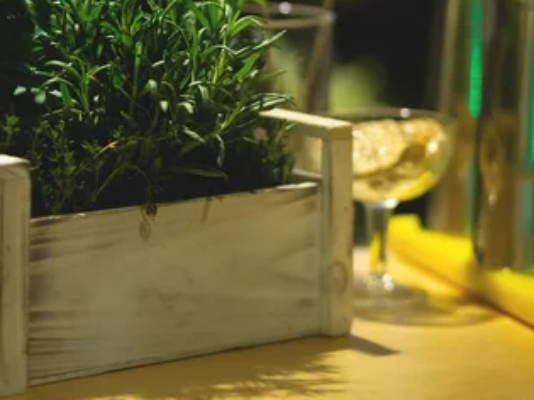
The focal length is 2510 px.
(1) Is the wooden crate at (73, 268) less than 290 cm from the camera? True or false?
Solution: true
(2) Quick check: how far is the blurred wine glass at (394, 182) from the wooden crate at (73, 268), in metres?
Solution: 0.282 m
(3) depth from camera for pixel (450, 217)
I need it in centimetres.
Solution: 185.1 cm
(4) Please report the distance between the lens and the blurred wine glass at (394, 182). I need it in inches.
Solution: 66.5 in
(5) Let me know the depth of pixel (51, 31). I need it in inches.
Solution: 60.8 in
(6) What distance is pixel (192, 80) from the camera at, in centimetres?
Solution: 154.0 cm
